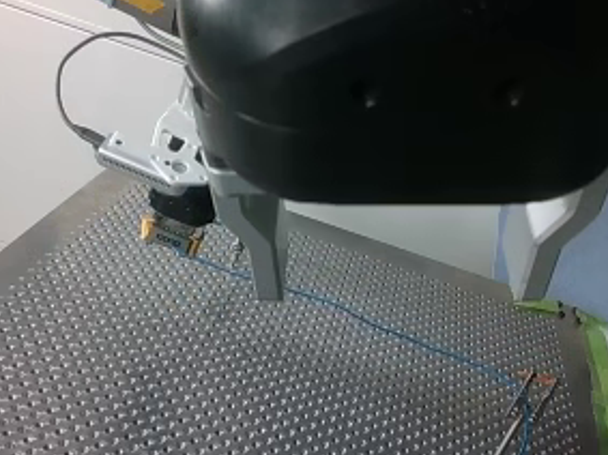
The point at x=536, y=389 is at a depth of 86.9cm.
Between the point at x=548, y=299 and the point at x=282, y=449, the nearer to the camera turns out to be the point at x=282, y=449.
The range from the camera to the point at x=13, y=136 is 171.5cm.
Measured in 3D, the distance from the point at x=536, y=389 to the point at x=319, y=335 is 30.9cm.
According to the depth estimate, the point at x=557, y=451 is 77.7cm from the camera.
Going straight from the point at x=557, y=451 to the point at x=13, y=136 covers 148.7cm.
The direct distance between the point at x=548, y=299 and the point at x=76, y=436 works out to 78.6cm.
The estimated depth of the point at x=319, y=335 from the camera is 85.4cm.
